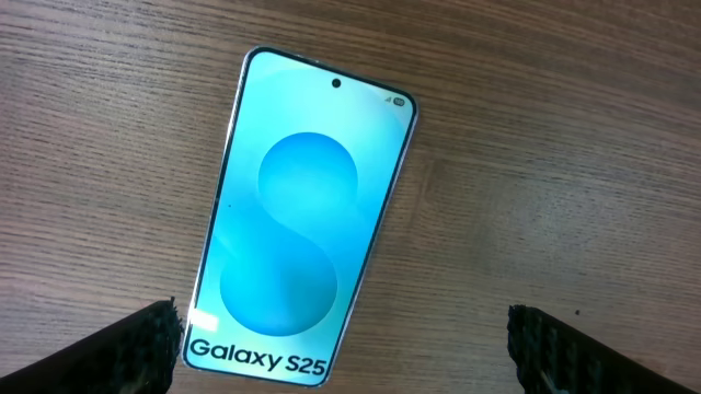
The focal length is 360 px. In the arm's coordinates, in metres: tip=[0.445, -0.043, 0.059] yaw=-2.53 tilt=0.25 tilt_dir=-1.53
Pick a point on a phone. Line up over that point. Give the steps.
Phone: pixel (322, 122)
Where the gripper would land: (328, 239)
Gap right in the picture ≈ -0.002 m
Gap up in the picture ≈ 0.051 m
Picture right, in the arm's axes = (cos(yaw), sin(yaw)) = (cos(-2.53), sin(-2.53)) = (-0.819, -0.574)
Picture up, in the arm's axes = (-sin(yaw), cos(yaw)) = (0.574, -0.819)
Move = gap right * picture right + gap up * picture up = -0.002 * (-0.819, -0.574) + 0.051 * (0.574, -0.819) = (0.031, -0.041) m
Target = tip + move = (0.445, -0.043) + (0.031, -0.041) = (0.476, -0.084) m
Length of the move = sqrt(0.031^2 + (-0.041)^2) = 0.051 m
Already lined up (within 0.02 m)? 0.051 >= 0.02, so no
